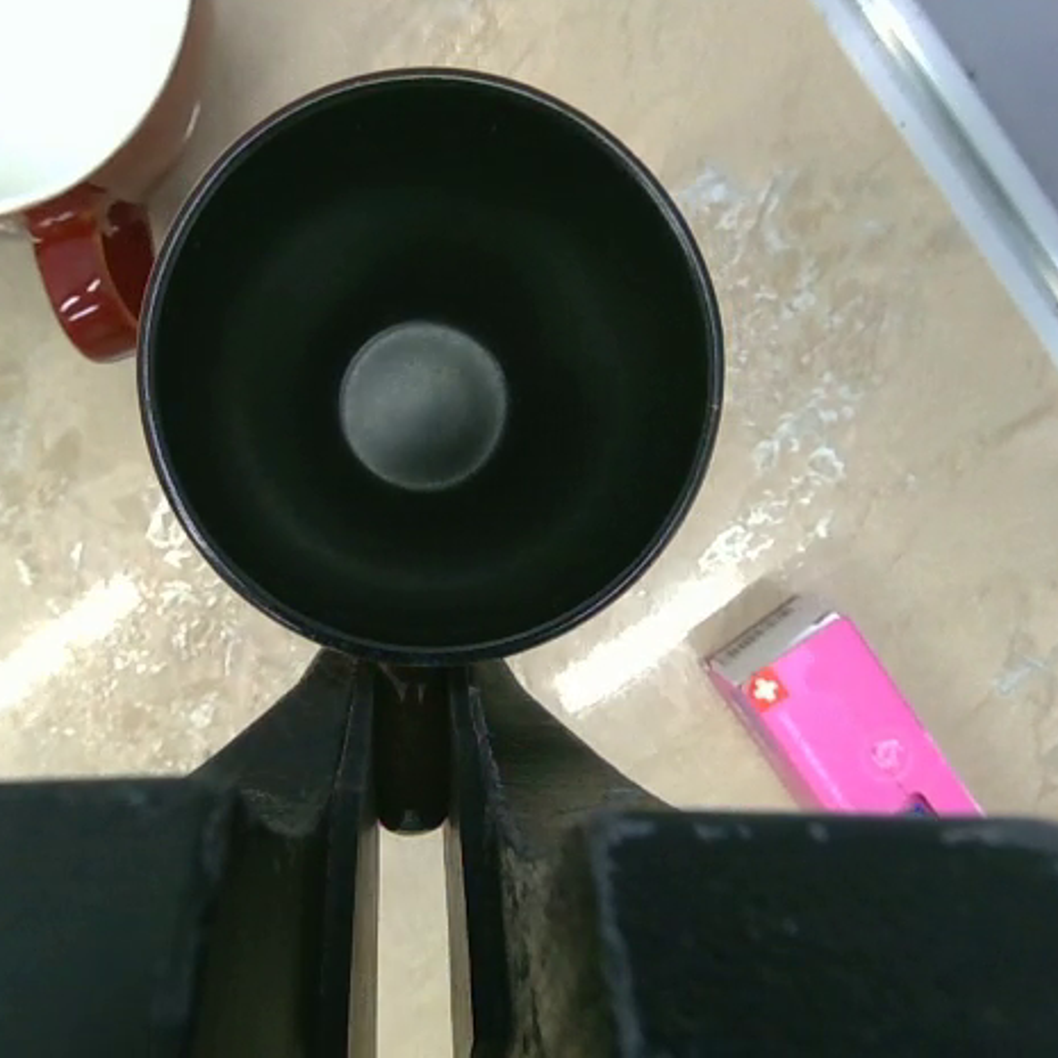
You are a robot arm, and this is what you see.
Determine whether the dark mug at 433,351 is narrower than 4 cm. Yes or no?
no
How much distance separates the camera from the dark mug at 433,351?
15.7 cm
